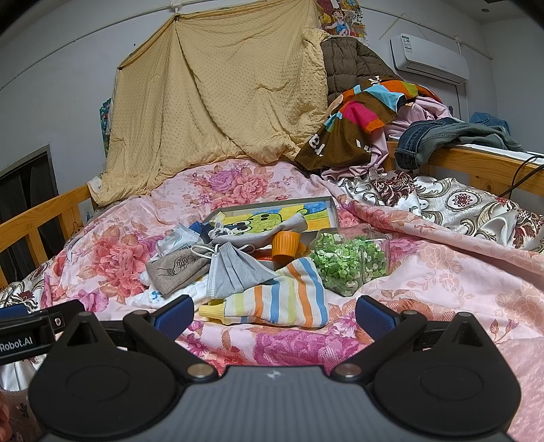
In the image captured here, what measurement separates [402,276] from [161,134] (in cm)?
115.9

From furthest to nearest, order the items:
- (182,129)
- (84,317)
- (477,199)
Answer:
(182,129) > (477,199) > (84,317)

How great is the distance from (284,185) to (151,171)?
60.3cm

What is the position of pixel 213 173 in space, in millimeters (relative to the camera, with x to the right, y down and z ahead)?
(-252, -254, 988)

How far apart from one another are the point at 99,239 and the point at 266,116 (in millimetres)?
997

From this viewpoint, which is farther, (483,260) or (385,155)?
(385,155)

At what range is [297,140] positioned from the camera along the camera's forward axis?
1030 millimetres

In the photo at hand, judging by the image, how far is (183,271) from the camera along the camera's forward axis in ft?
1.218

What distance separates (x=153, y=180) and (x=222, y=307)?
87.5 centimetres

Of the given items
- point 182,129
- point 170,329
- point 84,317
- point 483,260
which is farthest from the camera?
point 182,129

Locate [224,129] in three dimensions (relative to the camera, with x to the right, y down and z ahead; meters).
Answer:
(-0.235, -0.500, 1.097)

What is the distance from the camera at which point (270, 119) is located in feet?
3.843

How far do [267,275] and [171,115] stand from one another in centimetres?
107.7

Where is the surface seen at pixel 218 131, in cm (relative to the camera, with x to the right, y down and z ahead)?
(-27.0, -50.4, 112.2)

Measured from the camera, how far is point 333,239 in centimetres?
44.3

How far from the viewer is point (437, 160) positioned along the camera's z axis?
545 millimetres

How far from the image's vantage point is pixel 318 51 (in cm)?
91.6

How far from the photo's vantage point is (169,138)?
104.9 centimetres

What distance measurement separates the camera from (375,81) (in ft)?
2.845

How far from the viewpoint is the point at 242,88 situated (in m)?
1.181

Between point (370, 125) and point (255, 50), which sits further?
point (255, 50)

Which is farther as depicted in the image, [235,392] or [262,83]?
[262,83]

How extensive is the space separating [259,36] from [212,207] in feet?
3.722
